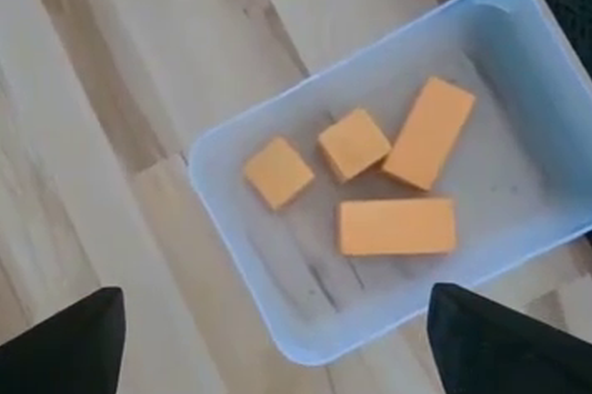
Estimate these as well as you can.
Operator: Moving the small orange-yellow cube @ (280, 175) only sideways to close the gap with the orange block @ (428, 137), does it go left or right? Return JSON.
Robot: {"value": "right"}
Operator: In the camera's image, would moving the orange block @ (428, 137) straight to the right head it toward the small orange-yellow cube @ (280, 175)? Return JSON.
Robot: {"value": "no"}
